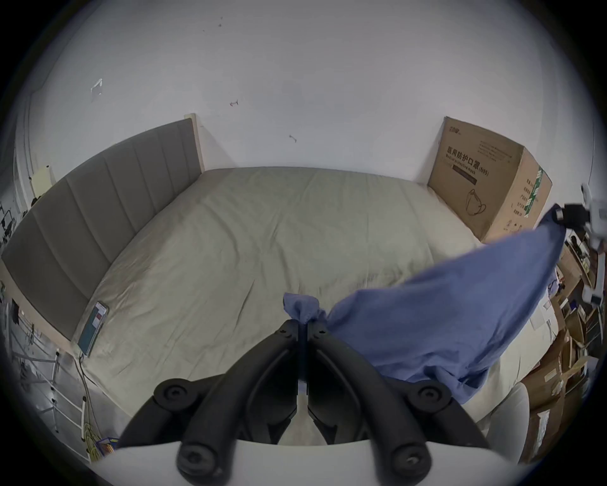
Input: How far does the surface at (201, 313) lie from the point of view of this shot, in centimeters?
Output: I'd estimate 31.6 centimeters.
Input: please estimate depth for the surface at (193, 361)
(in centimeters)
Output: About 23.9 centimeters from the camera.
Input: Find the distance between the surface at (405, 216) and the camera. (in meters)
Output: That's 0.634 meters.
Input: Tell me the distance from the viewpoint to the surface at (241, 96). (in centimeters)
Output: 71.8 centimeters.
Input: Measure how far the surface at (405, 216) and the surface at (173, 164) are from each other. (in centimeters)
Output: Just about 106.7 centimeters.
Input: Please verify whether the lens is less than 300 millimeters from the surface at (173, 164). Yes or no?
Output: no
